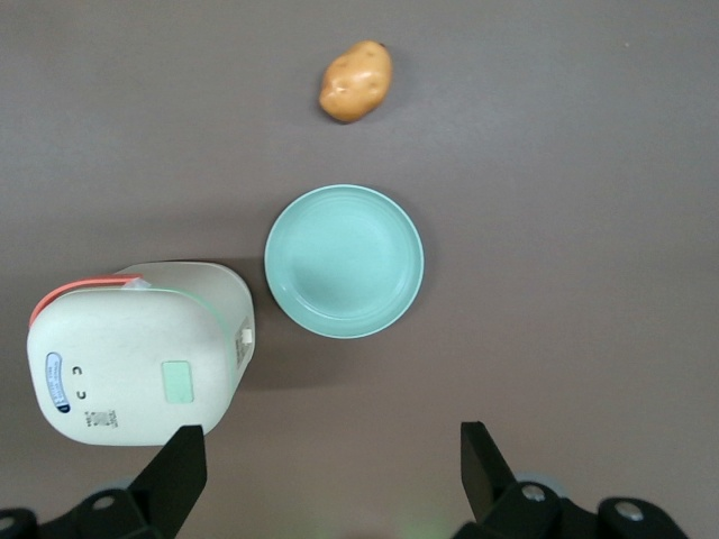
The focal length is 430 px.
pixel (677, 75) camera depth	0.52m
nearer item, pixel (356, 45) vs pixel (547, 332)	pixel (356, 45)
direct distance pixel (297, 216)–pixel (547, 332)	0.38m
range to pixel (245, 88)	0.52m
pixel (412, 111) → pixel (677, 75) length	0.32m
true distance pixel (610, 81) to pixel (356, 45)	0.31m
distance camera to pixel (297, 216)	0.55m
